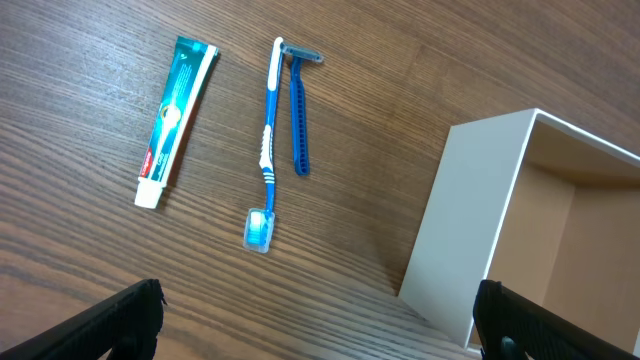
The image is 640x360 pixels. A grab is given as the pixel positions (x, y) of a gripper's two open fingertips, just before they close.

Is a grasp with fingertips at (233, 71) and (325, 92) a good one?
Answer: No

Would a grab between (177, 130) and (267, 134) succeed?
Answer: No

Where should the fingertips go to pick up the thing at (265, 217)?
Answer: [[252, 125], [320, 132]]

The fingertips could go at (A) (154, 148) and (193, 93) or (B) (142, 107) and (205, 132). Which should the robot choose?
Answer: B

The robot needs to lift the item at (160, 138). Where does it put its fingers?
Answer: [[146, 112], [201, 130]]

